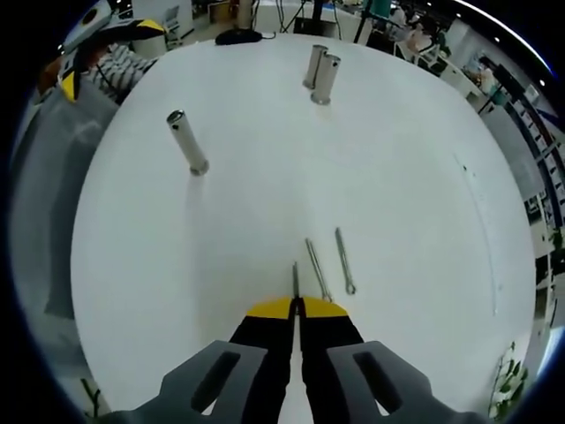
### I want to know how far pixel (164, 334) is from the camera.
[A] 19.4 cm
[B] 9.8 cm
B

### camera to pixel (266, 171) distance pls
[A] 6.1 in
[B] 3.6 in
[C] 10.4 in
A

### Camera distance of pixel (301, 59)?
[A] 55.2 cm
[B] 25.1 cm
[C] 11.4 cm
B

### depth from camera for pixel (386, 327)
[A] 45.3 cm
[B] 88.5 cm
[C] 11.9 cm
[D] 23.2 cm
C

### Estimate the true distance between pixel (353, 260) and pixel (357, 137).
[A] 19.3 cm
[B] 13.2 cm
B

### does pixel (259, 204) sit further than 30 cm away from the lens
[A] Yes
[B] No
B

